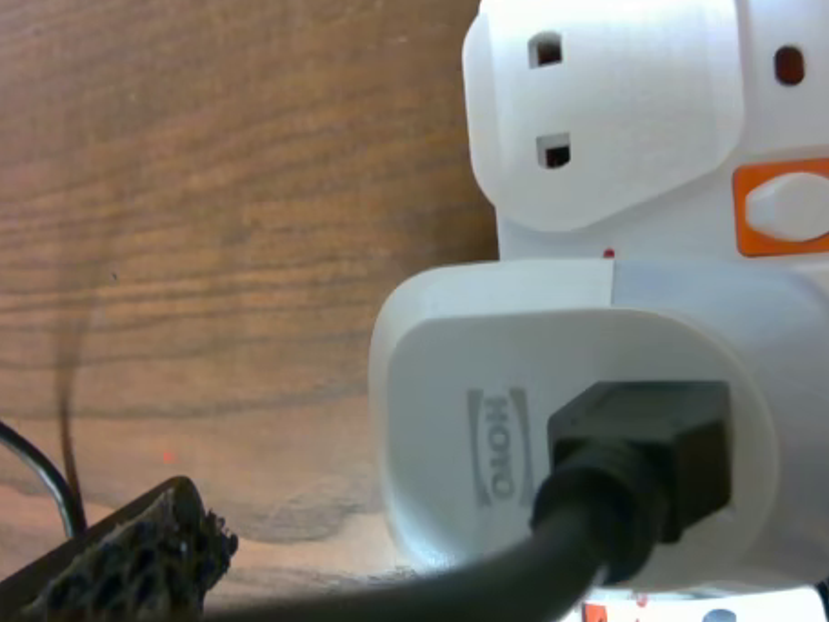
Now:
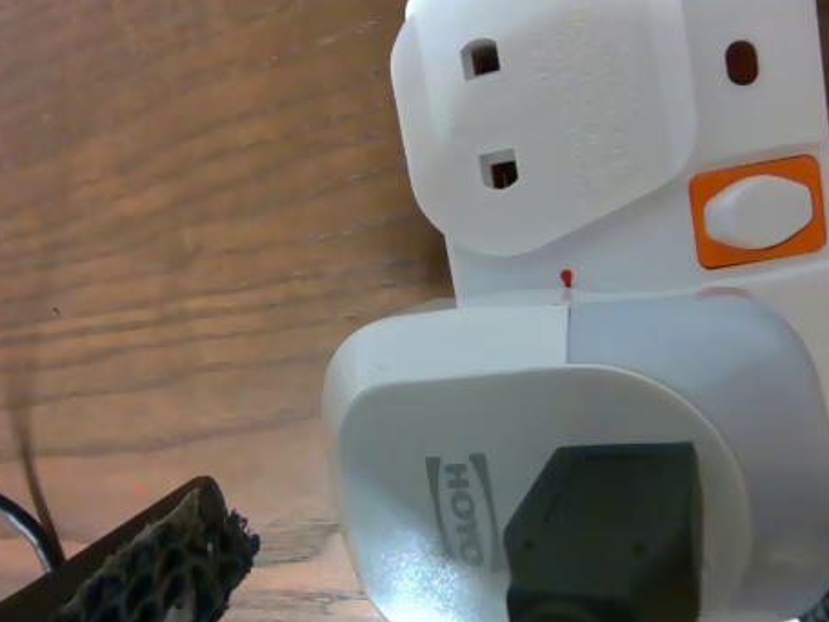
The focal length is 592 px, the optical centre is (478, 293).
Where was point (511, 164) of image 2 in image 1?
[564, 148]
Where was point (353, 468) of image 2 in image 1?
[396, 401]
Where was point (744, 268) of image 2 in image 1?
[781, 258]
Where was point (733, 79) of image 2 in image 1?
[780, 79]
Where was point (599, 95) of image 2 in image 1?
[652, 86]
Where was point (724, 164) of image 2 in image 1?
[767, 158]
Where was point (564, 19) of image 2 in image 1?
[625, 17]
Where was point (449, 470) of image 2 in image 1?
[489, 403]
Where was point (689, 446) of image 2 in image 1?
[724, 384]
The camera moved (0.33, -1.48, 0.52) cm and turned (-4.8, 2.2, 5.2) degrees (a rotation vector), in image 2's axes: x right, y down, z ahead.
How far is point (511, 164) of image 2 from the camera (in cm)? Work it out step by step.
In image 1: (564, 148)
Lens distortion: small
With the camera's turn undone = (564, 148) rotated by (4.8, -2.2, -5.2) degrees = (527, 89)
Parallax in y = 89 - 164 = -75 px
Pixels from centre = 89 - 293 = -204 px
Depth = (focal length × move down - pixels from centre × move ahead) / parallax = (592 × (-1.48) - (-204) × 0.52) / (-75) = (-876.16 - (-106.08)) / (-75) = -770.08 / (-75) = 10.3 cm
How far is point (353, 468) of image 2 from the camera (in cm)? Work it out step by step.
In image 1: (396, 401)
Lens distortion: small
With the camera's turn undone = (396, 401) rotated by (4.8, -2.2, -5.2) degrees = (382, 359)
Parallax in y = 359 - 468 = -109 px
Pixels from centre = 359 - 293 = 66 px
Depth = (focal length × move down - pixels from centre × move ahead) / parallax = (592 × (-1.48) - 66 × 0.52) / (-109) = (-876.16 - 34.32) / (-109) = -910.48 / (-109) = 8.4 cm
